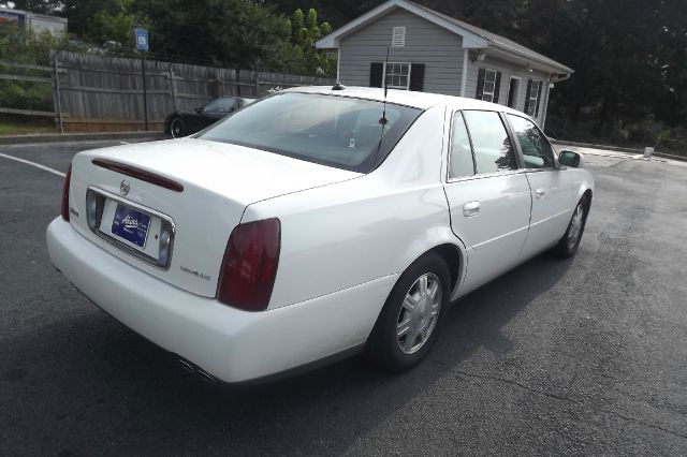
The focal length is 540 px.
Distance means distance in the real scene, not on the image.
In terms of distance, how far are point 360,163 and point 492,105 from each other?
1699 mm

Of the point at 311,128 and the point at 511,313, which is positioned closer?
the point at 311,128

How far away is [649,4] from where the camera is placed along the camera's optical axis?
32.1 m

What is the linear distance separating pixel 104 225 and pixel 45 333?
980 millimetres

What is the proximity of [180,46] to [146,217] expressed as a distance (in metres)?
19.4

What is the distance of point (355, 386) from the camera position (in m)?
2.86

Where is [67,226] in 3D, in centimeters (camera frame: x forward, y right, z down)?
(291, -150, -1)

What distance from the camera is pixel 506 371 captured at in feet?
10.4

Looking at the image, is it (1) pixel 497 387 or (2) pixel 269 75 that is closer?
(1) pixel 497 387

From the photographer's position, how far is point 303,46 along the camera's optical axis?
28859 millimetres

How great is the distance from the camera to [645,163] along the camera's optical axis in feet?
64.7

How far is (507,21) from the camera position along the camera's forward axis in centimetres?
3494

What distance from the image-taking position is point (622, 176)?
14266 millimetres

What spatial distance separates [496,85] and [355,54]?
4960 mm

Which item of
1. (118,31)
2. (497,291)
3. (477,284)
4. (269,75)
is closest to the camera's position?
(477,284)

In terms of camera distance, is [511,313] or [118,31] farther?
[118,31]

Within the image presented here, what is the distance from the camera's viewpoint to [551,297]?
4.44 metres

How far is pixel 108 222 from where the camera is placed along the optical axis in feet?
8.48

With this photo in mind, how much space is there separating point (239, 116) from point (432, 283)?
167cm

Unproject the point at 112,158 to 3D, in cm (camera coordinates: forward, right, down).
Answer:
(261, -113, -34)

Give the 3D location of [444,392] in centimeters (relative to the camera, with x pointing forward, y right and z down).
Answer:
(290, 55, 88)

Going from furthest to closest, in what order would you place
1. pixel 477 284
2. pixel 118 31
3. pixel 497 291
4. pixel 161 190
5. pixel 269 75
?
pixel 118 31, pixel 269 75, pixel 497 291, pixel 477 284, pixel 161 190

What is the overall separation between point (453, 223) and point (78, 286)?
2.02m
